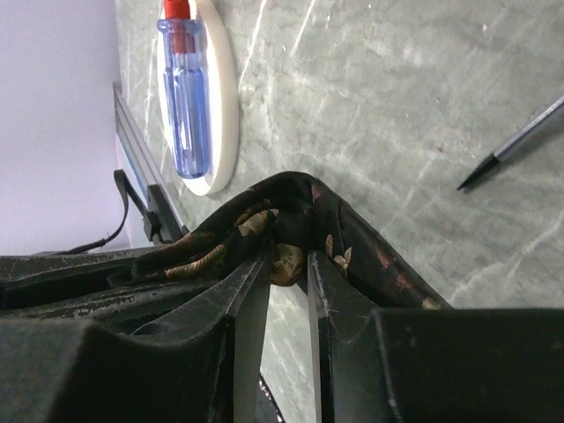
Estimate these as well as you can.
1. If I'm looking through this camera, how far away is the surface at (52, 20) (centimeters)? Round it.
Around 43 cm.
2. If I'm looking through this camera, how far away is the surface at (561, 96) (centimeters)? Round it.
Around 7 cm.
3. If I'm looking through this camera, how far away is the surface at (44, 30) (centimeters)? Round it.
Around 43 cm.
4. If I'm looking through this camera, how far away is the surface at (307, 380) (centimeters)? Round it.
Around 19 cm.
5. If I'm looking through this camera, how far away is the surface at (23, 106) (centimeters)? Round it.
Around 47 cm.
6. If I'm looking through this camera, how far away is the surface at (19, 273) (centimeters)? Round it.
Around 10 cm.
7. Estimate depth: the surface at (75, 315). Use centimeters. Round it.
Around 10 cm.
